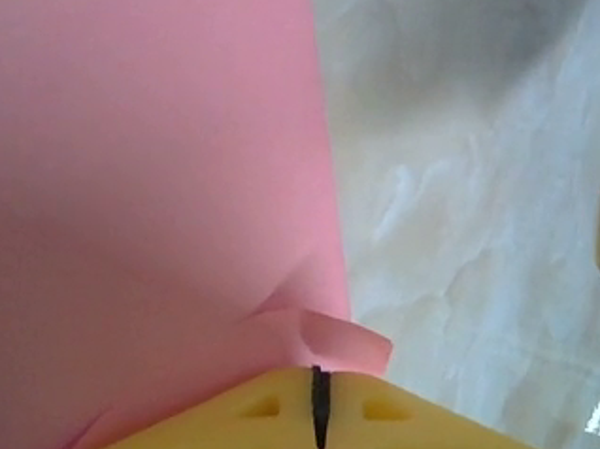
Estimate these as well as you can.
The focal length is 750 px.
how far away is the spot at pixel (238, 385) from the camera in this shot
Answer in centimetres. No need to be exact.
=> 9cm
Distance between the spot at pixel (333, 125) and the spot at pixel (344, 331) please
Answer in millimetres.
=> 29mm
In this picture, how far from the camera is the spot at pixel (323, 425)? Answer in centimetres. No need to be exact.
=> 8cm
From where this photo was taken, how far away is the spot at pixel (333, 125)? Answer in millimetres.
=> 100mm
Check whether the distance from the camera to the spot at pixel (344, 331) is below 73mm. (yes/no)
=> No
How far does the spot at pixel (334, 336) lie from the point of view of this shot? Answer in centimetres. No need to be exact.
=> 11cm
